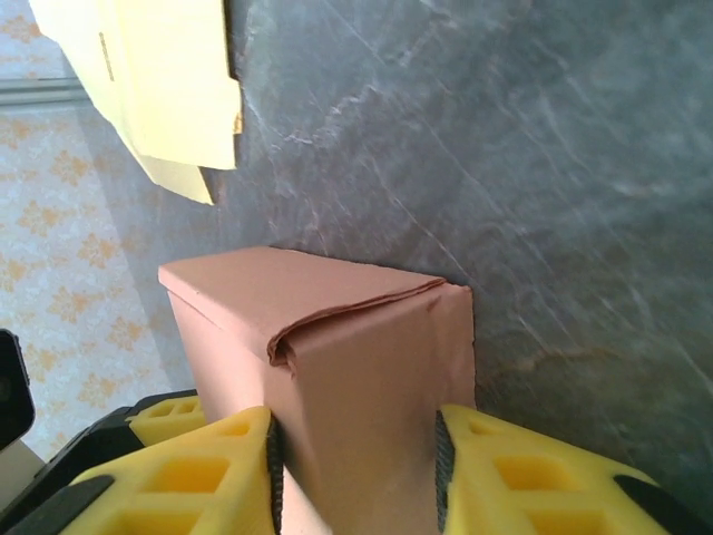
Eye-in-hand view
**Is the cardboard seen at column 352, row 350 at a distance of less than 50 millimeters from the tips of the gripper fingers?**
Yes

